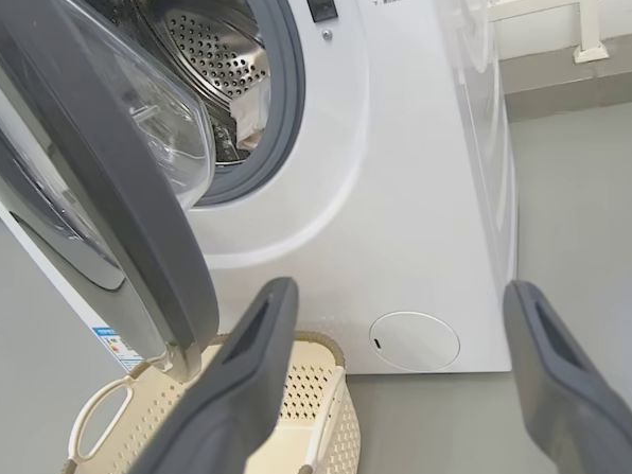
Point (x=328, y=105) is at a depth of 45.4 centimeters.
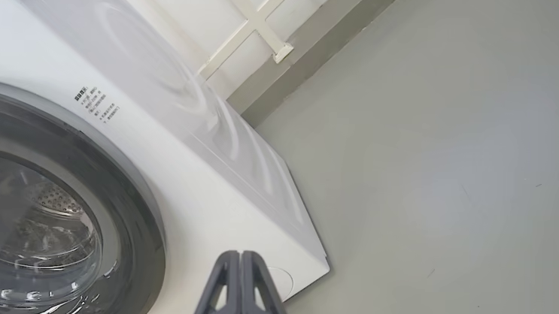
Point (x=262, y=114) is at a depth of 114.7 centimeters.
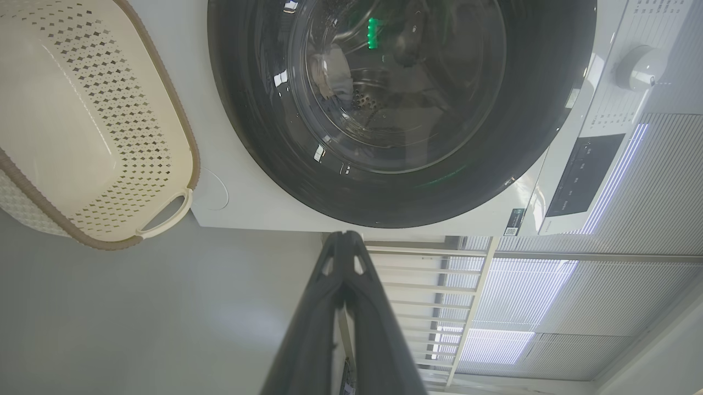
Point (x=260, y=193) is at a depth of 49.8 centimeters.
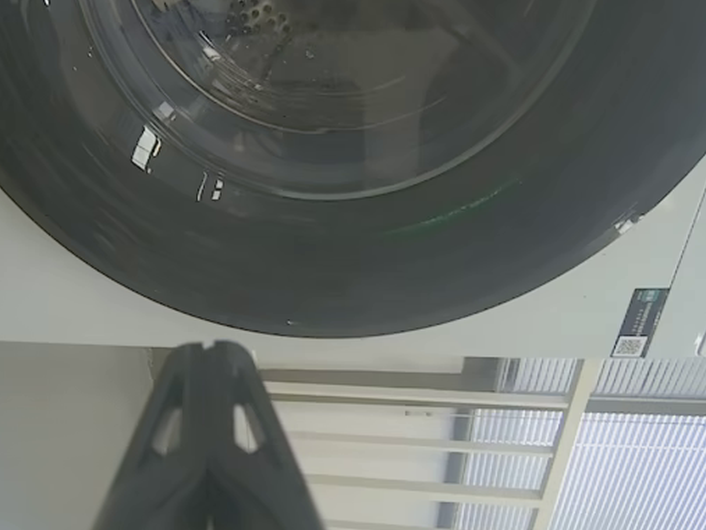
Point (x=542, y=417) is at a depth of 150.8 centimeters.
